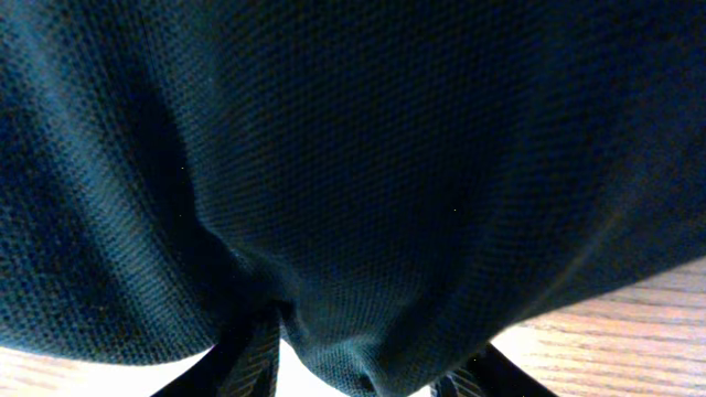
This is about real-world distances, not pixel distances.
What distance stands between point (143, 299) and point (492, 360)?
2.79 inches

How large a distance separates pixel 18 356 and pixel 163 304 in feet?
0.463

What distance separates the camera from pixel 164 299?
75 millimetres

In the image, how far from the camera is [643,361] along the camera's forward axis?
0.092 m

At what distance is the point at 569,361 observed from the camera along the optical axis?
9.7 cm

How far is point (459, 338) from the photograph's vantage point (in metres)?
0.070

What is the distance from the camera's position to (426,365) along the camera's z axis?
77mm

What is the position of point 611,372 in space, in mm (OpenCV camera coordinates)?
(71, 47, 96)

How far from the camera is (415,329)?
0.079 meters

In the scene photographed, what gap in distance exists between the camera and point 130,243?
7.1 cm

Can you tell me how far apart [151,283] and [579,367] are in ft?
0.362

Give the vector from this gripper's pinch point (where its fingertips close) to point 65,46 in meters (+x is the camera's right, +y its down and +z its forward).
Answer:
(-0.046, -0.059, -0.037)

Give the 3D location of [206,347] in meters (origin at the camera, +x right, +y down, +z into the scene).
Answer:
(-0.033, 0.035, 0.082)

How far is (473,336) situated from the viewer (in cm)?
7.0

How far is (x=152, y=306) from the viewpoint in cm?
7.6

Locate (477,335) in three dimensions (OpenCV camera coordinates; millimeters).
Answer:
(25, 27, 70)

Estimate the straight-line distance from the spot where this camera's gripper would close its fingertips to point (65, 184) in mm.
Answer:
71

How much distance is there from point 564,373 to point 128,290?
0.113m
